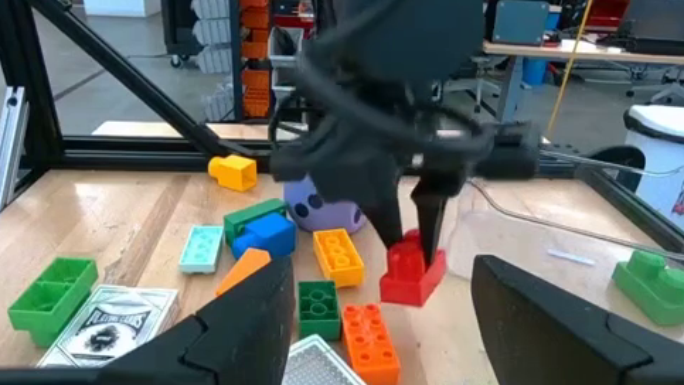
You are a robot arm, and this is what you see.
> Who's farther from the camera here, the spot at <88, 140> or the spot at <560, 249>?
spot at <88, 140>
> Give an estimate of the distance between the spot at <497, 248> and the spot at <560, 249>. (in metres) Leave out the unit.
0.05
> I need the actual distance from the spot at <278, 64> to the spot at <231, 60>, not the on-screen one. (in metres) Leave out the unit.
0.53
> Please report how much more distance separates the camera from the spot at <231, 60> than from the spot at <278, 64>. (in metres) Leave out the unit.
0.40
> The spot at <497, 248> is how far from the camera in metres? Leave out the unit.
0.40
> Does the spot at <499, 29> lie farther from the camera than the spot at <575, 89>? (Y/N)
N
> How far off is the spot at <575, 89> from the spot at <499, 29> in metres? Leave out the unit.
2.77
